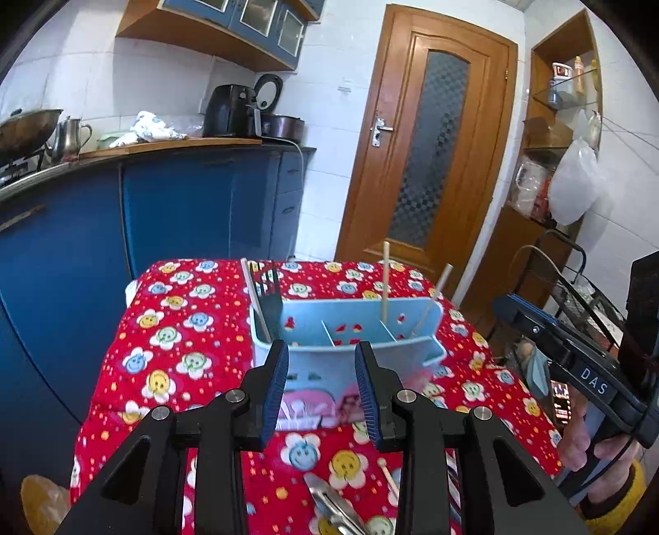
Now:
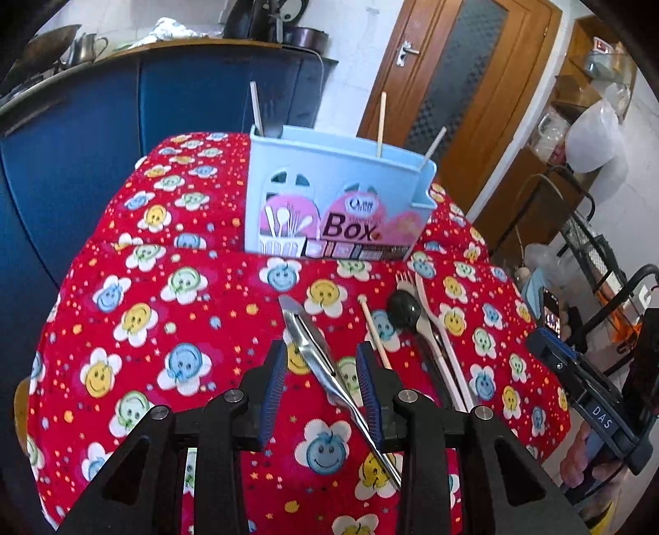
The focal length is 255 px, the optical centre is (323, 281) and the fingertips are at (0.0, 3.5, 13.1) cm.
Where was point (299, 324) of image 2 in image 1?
[328, 500]
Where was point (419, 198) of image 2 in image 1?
[431, 354]
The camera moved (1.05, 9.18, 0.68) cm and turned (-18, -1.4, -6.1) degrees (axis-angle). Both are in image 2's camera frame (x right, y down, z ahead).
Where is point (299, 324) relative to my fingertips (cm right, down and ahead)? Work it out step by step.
Match in image 1: (328, 500)
Lens distortion: too large to triangulate
Depth by eye ≈ 19.2 cm
Right of the camera = (x − centre x) × depth ÷ focal length = (299 − 323) × 19.2 ÷ 255 = -1.8 cm
Down from the camera = (y − centre y) × depth ÷ focal length = (324 − 281) × 19.2 ÷ 255 = 3.2 cm
Offset = (right, down, depth) − fingertips = (-1.8, 3.2, 19.2) − (0.0, 3.5, 13.1) = (-1.8, -0.3, 6.1) cm
Between the fingers? no
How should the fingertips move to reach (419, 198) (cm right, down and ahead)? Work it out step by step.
Match in image 1: (431, 354)
Lens distortion: too large to triangulate
Depth by eye ≈ 26.6 cm
Right of the camera ≈ 11.0 cm
Down from the camera ≈ -9.5 cm
Offset = (right, down, depth) − fingertips = (11.0, -9.5, 26.6) − (0.0, 3.5, 13.1) = (11.0, -13.0, 13.5) cm
Between the fingers? no
